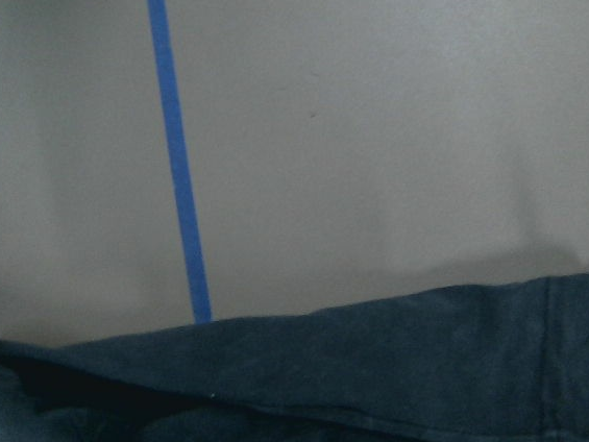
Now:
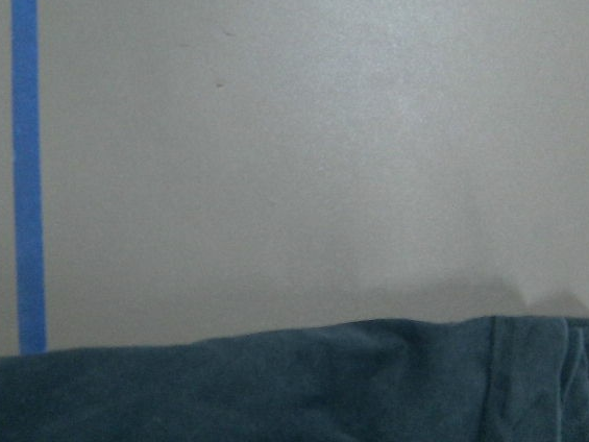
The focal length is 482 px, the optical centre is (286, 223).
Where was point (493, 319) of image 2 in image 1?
[547, 279]
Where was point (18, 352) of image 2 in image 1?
[194, 321]
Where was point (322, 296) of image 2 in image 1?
[407, 270]
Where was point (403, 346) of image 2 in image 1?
[473, 303]
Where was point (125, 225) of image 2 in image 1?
[255, 228]
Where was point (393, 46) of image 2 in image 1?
[449, 64]
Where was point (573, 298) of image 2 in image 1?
out of view
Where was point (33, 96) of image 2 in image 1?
[182, 141]
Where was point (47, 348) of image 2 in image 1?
[213, 317]
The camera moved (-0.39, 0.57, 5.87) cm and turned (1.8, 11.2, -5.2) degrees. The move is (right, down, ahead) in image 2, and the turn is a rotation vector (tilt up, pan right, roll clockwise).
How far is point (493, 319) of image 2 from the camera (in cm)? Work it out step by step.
Match in image 1: (547, 279)
Lens distortion: small
With the camera's turn undone = (547, 279) rotated by (-1.8, -11.2, 5.2) degrees = (430, 307)
Disparity in x = 430 − 493 = -63 px
Pixels from centre = 430 − 286 = 144 px
Depth = (focal length × move right − pixels from centre × move ahead) / disparity = (482 × (-0.39) − 144 × 5.87) / (-63) = (-187.98 − 845.28) / (-63) = -1033.26 / (-63) = 16.4 cm
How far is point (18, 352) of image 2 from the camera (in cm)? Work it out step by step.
Match in image 1: (194, 321)
Lens distortion: small
With the camera's turn undone = (194, 321) rotated by (-1.8, -11.2, 5.2) degrees = (80, 330)
Disparity in x = 80 − 18 = 62 px
Pixels from centre = 80 − 286 = -206 px
Depth = (focal length × move right − pixels from centre × move ahead) / disparity = (482 × (-0.39) − (-206) × 5.87) / 62 = (-187.98 − (-1209.22)) / 62 = 1021.24 / 62 = 16.5 cm
